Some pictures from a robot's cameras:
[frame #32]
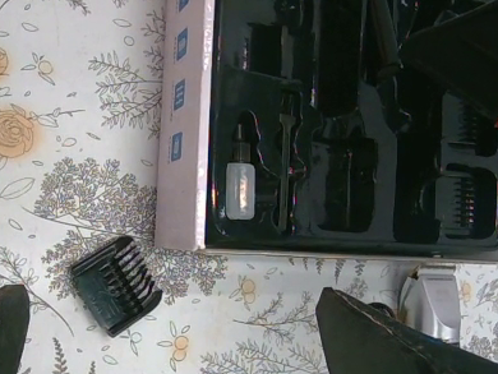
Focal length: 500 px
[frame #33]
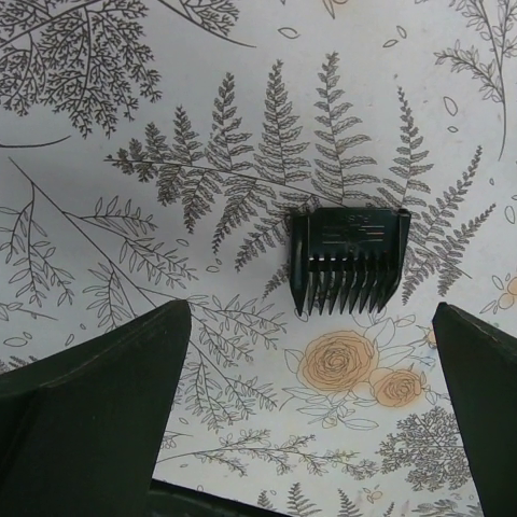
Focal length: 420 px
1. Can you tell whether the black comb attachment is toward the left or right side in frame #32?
left
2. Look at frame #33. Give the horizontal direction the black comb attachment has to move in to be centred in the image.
left
